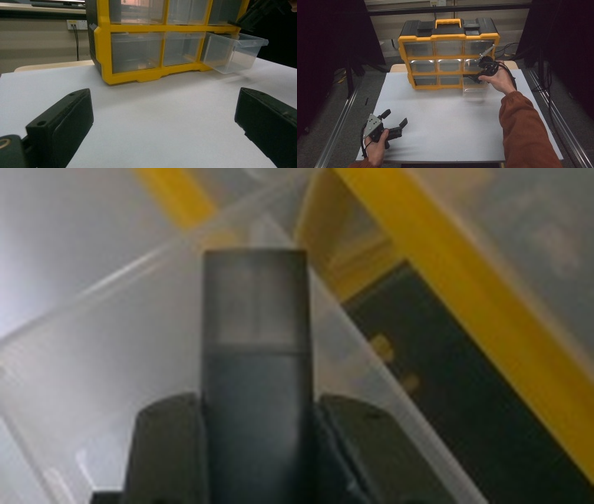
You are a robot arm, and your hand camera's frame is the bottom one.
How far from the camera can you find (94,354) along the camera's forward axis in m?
0.140

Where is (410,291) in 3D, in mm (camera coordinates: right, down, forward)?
(35, -14, 240)

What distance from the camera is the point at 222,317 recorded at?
10.9 centimetres

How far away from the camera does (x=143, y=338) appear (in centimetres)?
14.4

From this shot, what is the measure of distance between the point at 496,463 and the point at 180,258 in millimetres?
134

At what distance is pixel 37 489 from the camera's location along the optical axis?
0.410 feet

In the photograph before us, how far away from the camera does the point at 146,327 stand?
14.4cm

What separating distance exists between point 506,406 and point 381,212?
115 millimetres

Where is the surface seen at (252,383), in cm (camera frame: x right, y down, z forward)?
(-0.6, 0.7, 9.9)

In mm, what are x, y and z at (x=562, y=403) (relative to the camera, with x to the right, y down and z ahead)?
(45, 12, 129)

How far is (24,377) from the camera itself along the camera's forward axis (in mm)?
133

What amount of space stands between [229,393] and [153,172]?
16.6cm

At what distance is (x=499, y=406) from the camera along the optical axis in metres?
0.239

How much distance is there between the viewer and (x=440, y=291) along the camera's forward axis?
0.144 m

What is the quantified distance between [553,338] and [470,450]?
110 millimetres

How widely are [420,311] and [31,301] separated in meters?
0.133

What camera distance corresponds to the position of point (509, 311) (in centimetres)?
13.2
